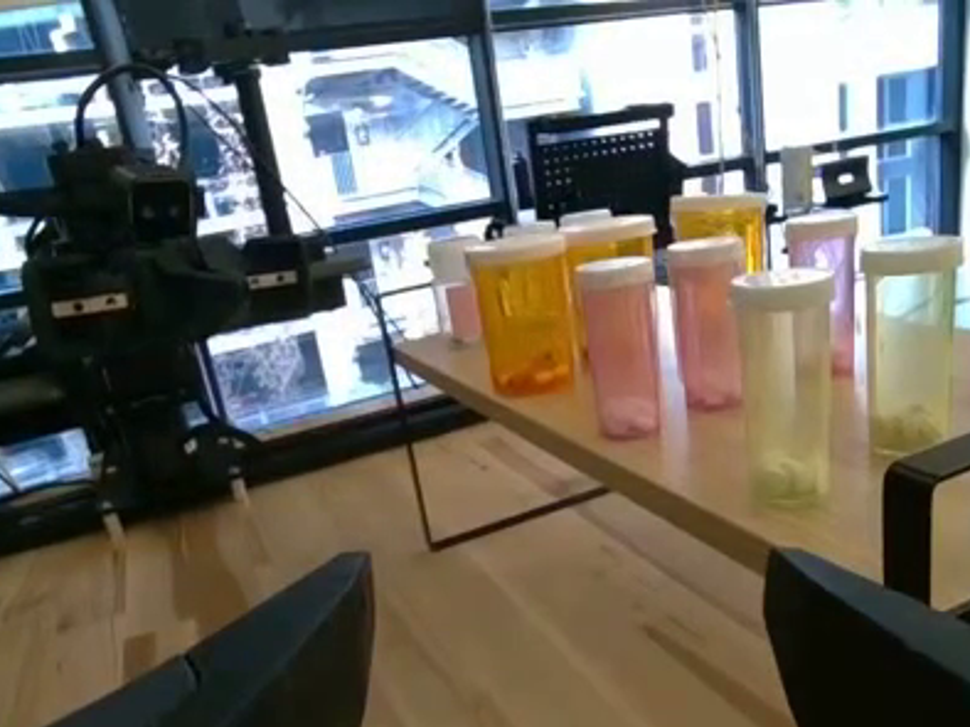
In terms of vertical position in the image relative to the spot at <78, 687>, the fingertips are further up.
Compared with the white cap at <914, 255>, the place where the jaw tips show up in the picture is lower.
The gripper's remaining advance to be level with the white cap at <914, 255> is 0.124 m.
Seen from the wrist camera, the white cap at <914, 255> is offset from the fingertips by 0.100 m to the right.
